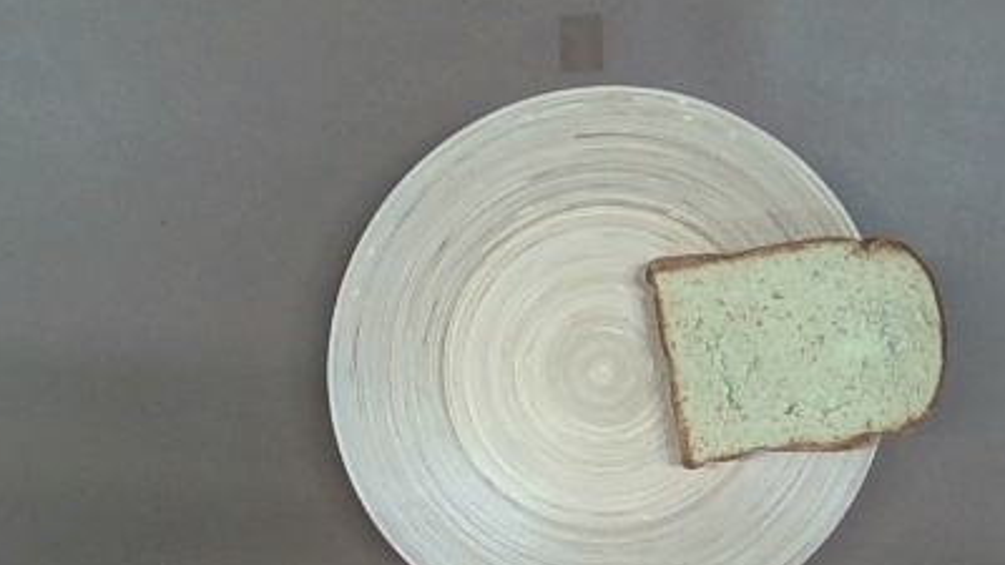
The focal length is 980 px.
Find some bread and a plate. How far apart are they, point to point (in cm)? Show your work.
Bread: at (805, 345), depth ~ 50.3 cm
Plate: at (498, 370), depth ~ 54.8 cm
Difference in the image plane ~ 16.0 cm
Depth difference = 54.8 - 50.3 = 4.5 cm
Distance = sqrt(difference in the image plane**2 + depth difference**2) = sqrt(16.0**2 + 4.5**2) = 16.6 cm
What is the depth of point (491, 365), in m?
0.547
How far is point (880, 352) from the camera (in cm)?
49.3
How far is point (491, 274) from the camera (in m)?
0.534
